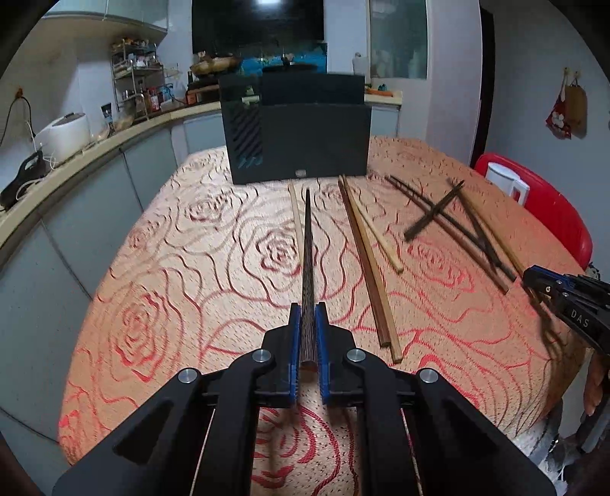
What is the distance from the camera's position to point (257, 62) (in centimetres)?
116.2

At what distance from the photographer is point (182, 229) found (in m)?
0.25

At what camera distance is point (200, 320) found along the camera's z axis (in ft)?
0.51

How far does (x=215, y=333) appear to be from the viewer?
0.487 feet

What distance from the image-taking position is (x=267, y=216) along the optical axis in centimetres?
25.9

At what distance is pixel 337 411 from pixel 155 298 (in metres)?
0.17

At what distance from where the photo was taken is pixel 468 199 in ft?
0.98

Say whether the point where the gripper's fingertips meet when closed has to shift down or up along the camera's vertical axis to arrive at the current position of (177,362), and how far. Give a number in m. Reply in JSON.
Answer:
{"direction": "down", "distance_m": 0.038}

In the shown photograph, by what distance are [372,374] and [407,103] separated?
1251 mm

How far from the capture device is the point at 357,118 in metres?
0.28

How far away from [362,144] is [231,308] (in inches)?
11.20

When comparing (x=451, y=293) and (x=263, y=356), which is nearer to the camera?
(x=263, y=356)

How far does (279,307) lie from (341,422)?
91 mm

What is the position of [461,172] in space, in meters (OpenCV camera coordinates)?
(0.331, -0.171, 0.395)

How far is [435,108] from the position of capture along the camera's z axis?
2.463ft

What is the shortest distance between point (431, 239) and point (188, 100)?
5.427 feet

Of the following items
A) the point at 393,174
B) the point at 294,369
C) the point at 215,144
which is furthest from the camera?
the point at 215,144

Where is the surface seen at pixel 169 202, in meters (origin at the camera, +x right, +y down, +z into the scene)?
(-0.205, -0.077, 0.308)

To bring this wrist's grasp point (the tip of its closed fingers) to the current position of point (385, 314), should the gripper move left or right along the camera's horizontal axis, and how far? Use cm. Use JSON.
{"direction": "right", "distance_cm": 5.7}

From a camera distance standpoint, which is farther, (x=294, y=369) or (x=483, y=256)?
(x=483, y=256)

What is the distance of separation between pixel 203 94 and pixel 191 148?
39.1 cm

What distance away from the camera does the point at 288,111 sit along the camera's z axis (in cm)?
26.8

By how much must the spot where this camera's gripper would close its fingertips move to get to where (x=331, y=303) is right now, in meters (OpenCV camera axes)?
(0.020, 0.002, 0.037)

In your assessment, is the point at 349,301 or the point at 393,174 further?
the point at 393,174

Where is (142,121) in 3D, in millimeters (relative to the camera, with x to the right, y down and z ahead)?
(-908, -733, 923)

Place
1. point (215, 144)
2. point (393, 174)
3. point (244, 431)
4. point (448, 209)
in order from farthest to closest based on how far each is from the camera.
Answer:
point (215, 144)
point (393, 174)
point (448, 209)
point (244, 431)

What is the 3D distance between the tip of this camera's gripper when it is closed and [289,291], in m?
0.05
